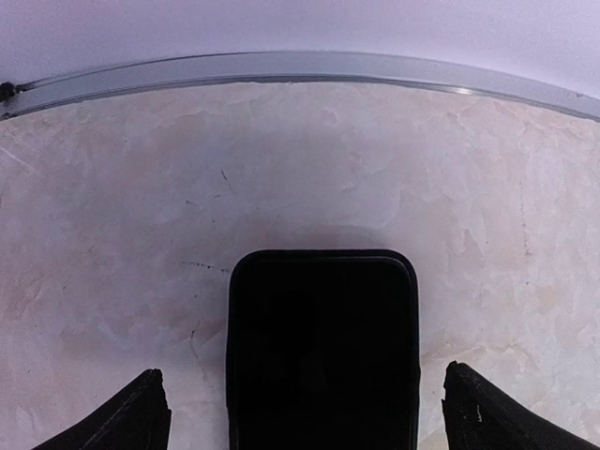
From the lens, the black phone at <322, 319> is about 12.4 cm away.
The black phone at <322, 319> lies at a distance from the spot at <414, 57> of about 17.3 cm.
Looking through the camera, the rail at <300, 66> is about 18.2 cm away.
